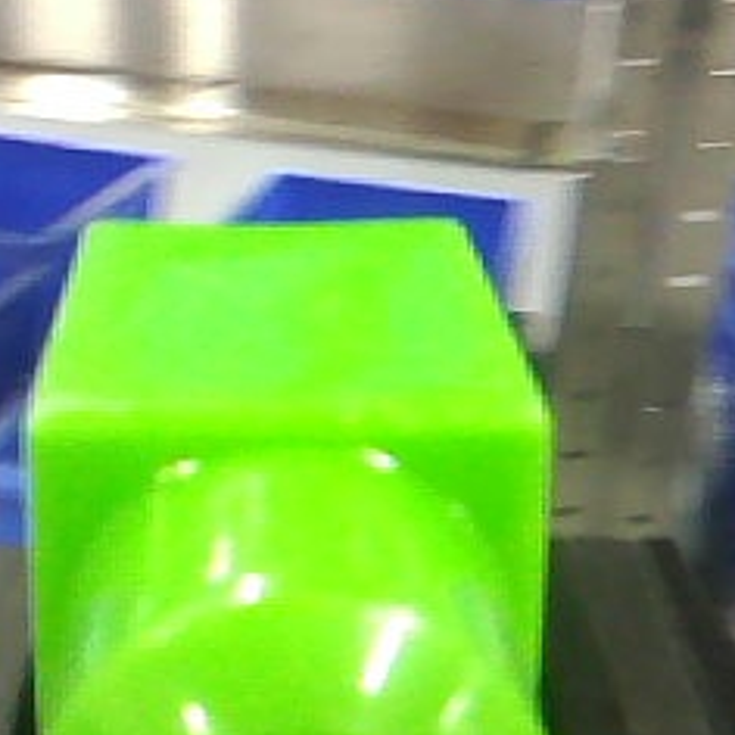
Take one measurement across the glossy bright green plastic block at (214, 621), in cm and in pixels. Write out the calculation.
Actual size ≈ 3.2 cm
Edges: (34, 623), (544, 618)
Apparent size = √((544 − 34)² + (623 − 618)²) = 510 px
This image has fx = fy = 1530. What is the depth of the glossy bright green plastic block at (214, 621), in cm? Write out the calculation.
Distance = focal length × actual size / apparent size = 1530 × 3.2 / 510 = 9.6 cm
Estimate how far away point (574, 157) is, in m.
0.834
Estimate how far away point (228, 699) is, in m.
0.083
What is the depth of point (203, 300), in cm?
11.1
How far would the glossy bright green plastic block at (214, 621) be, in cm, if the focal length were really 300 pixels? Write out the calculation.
Distance = focal length × actual size / apparent size = 300 × 3.2 / 510 = 1.9 cm
